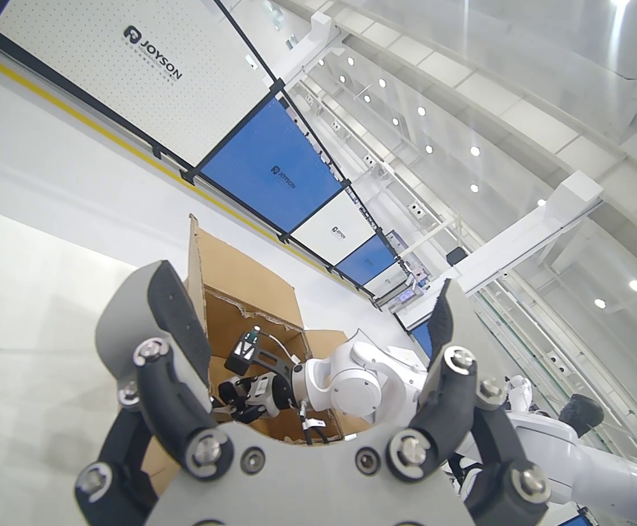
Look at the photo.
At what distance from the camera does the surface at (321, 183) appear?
It's about 3.082 m away.
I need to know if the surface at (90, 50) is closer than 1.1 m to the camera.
no
